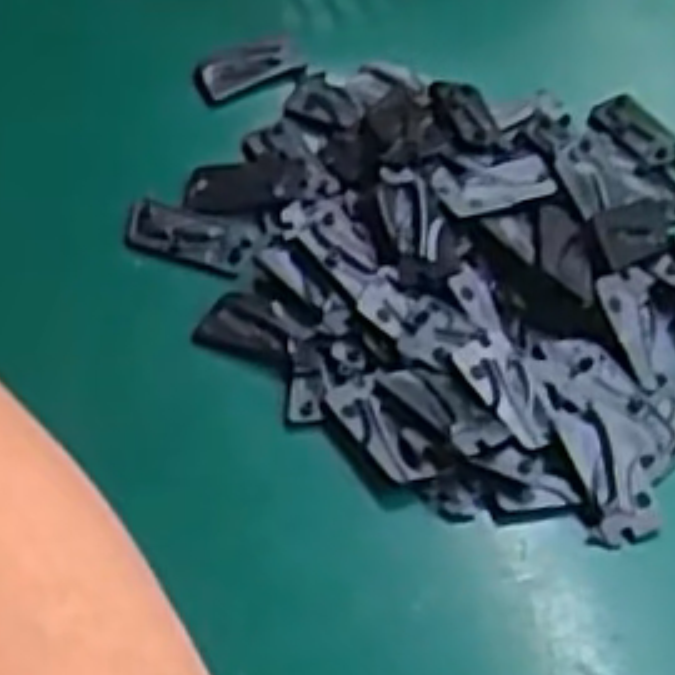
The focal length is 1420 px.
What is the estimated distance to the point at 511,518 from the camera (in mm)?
342

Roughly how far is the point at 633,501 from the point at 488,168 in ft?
0.33

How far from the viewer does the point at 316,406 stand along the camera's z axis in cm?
35.4

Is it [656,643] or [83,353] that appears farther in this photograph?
[83,353]

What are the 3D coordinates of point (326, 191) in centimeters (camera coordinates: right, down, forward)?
(-0.3, -4.0, 40.0)

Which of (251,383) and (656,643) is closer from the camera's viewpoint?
(656,643)

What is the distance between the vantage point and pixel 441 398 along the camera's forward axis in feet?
1.15

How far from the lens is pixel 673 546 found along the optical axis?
13.43 inches

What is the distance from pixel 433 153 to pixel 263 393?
0.272 feet

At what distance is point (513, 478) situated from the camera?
0.34 meters

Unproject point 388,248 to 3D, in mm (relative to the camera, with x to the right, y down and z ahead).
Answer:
(13, -23, 370)

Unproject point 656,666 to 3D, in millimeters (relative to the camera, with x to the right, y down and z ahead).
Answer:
(73, 75, 322)

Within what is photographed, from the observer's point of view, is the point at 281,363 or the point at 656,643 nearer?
the point at 656,643

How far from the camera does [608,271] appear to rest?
14.66 inches

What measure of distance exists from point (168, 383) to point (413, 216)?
7.8 centimetres

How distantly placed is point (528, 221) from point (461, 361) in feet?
0.15

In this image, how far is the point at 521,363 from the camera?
0.36 meters

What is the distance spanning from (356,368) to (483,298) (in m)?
0.04

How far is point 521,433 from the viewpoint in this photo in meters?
0.35

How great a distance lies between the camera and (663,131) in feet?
1.40

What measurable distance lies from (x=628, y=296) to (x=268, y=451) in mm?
103
